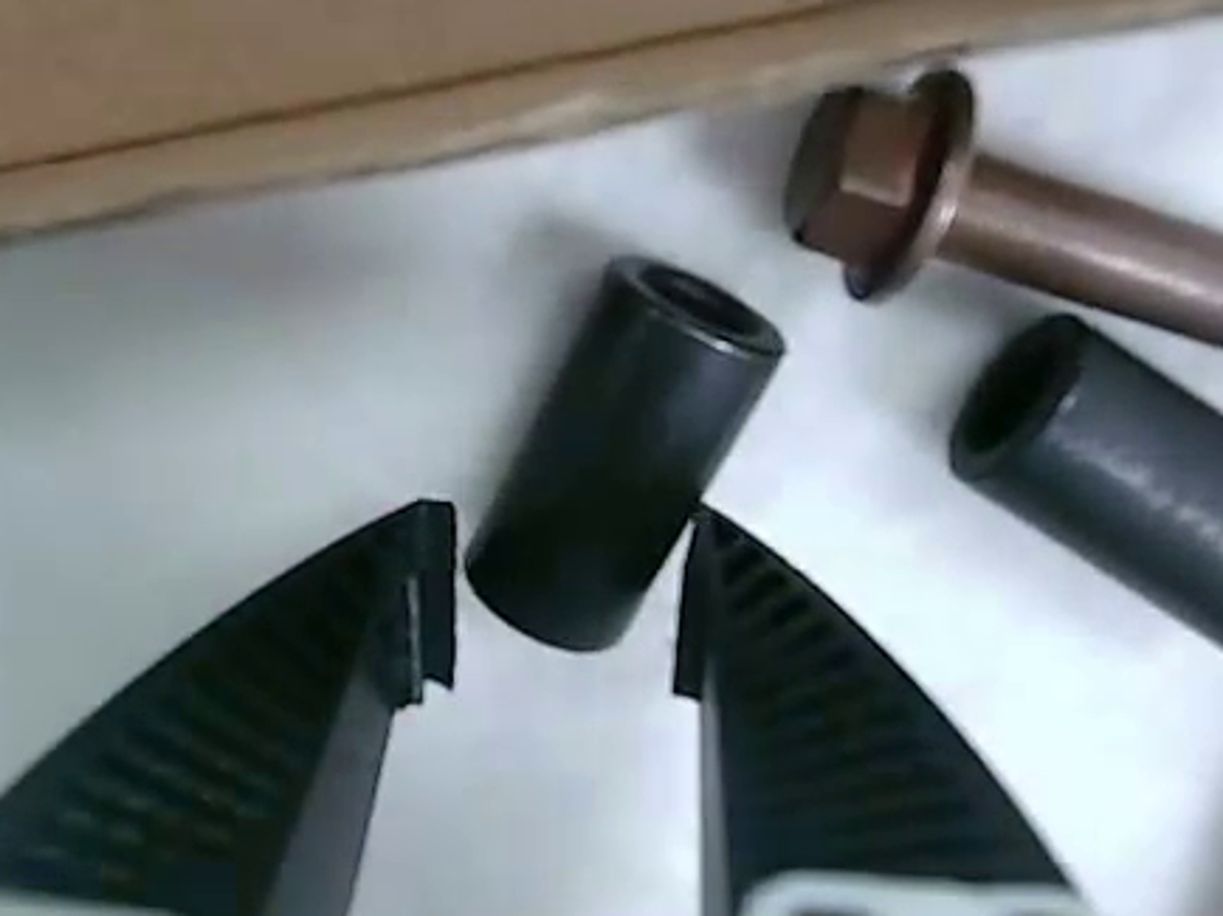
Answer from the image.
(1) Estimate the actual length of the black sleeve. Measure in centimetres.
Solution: About 3.9 centimeters.
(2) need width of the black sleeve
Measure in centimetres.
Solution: 1.8 centimeters or so.
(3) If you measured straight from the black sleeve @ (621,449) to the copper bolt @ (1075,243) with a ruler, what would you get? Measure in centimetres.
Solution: Close to 4.3 centimeters.
